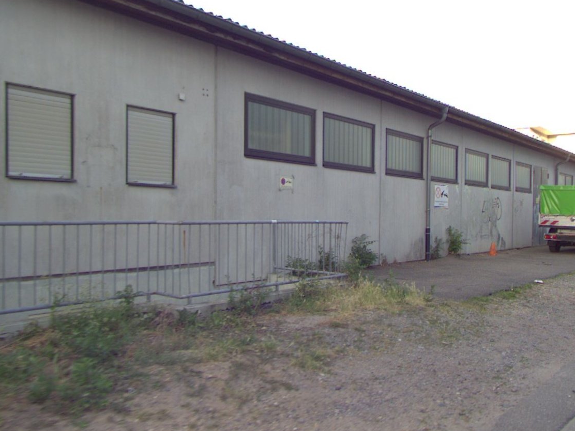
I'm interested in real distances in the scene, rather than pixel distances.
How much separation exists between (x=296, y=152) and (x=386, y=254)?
3.72 m

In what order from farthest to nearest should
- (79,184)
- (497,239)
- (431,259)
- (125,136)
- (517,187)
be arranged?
(517,187) → (497,239) → (431,259) → (125,136) → (79,184)

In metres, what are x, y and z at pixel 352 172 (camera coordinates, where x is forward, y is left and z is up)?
(10.65, -1.34, 0.86)

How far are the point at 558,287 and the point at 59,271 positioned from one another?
8292 millimetres

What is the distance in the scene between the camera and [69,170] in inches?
242

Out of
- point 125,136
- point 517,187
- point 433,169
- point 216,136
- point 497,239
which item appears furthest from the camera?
point 517,187

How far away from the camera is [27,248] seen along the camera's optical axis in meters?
5.12

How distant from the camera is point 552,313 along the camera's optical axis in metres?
7.30

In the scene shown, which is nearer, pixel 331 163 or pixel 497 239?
pixel 331 163

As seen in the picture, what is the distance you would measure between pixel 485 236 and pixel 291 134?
31.8 feet

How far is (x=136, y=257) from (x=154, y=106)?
2018mm

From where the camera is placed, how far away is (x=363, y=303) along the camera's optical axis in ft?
21.5

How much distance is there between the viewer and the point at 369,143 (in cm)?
1147

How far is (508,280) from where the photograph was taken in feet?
30.5

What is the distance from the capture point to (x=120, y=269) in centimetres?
661

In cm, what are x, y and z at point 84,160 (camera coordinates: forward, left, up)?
(622, 250, 65)

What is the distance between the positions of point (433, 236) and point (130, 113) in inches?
358

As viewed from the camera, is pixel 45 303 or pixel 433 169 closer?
pixel 45 303

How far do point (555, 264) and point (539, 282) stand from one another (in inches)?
132

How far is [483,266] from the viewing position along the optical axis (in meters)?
11.6

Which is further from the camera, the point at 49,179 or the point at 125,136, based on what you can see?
the point at 125,136

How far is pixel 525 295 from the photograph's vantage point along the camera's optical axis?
27.6ft

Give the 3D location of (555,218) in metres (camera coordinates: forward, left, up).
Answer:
(16.98, -8.63, -0.11)
